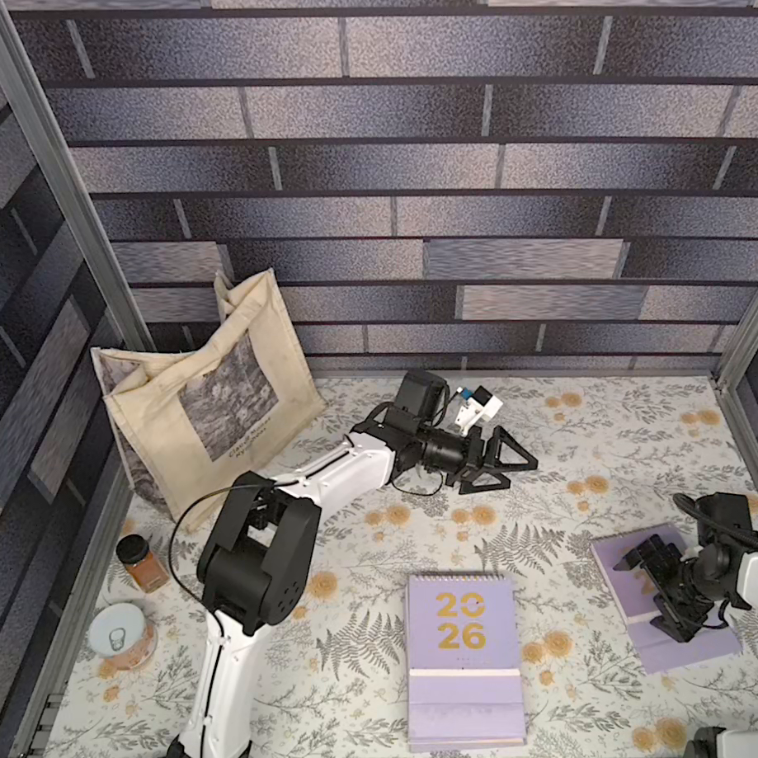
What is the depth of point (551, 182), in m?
0.969
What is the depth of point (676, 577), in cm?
79.0
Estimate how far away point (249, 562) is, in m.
0.574
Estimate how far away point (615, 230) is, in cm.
103.7
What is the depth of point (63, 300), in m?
0.960
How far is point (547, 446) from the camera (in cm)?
112.3
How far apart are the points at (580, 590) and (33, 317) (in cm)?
92.5
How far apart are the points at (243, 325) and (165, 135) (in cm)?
30.1
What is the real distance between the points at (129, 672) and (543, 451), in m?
0.764
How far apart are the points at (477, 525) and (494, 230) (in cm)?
50.9
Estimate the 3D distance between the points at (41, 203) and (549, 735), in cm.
106.9
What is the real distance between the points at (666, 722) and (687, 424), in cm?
56.7
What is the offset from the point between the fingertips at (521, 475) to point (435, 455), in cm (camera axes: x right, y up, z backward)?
-12.7, 3.1, 4.4
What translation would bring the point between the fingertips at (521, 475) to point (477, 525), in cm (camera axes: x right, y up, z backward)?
-5.0, -9.6, -13.6
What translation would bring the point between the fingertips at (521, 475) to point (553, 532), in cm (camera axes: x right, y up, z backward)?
7.9, -10.6, -13.4
